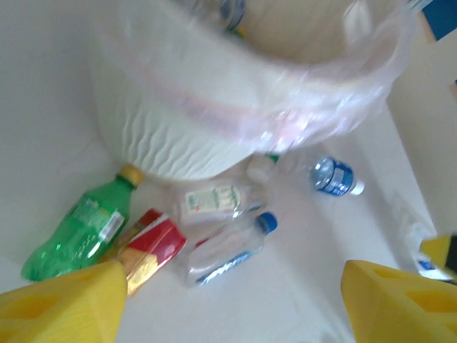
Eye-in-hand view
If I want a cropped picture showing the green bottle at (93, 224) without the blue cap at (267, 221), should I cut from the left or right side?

right

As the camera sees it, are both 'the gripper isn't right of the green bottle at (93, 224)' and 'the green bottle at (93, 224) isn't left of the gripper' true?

no

